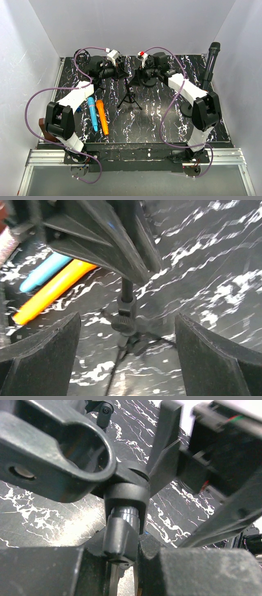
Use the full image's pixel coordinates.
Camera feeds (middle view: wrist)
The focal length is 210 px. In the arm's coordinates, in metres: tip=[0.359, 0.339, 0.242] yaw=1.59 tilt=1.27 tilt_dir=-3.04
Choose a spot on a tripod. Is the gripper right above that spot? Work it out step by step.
Tripod: pixel (126, 320)
Going straight down, the gripper lands at: (161, 351)
Offset right in the picture ≈ -0.012 m
Offset up in the picture ≈ 0.009 m
Picture right, in the arm's axes = (cos(yaw), sin(yaw)) = (cos(1.59), sin(1.59)) = (-0.019, 1.000)
Picture up, in the arm's axes = (-sin(yaw), cos(yaw)) = (-1.000, -0.019)
Move = offset right × picture right + offset up × picture up = -0.012 × (-0.019, 1.000) + 0.009 × (-1.000, -0.019) = (-0.009, -0.012) m
Goal = tip + move = (0.359, 0.339) + (-0.009, -0.012) = (0.350, 0.327) m
Length of the move = √((-0.009)² + (-0.012)²) = 0.015 m
Lined up (within 0.02 m)? 0.015 < 0.02, so yes
